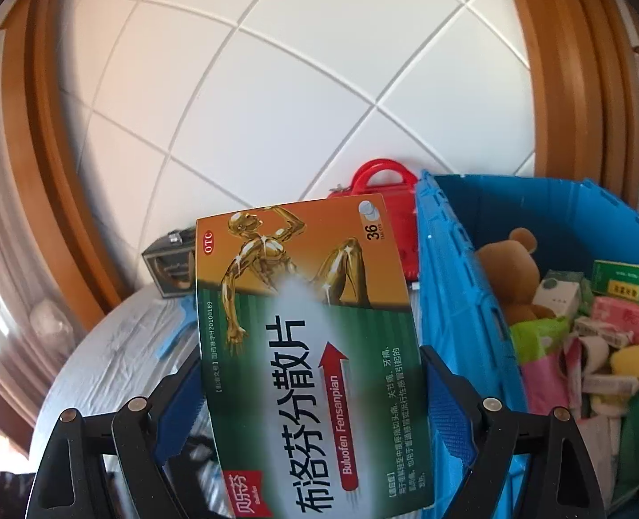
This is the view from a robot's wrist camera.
The camera depth at the point at (419, 184) is 415 millimeters.
The camera depth at the point at (506, 98) is 500 millimeters.
The camera depth at the point at (247, 355) is 95 millimeters.
The camera depth at the point at (344, 82) is 558 millimeters.
The camera depth at the point at (470, 334) is 146 millimeters.
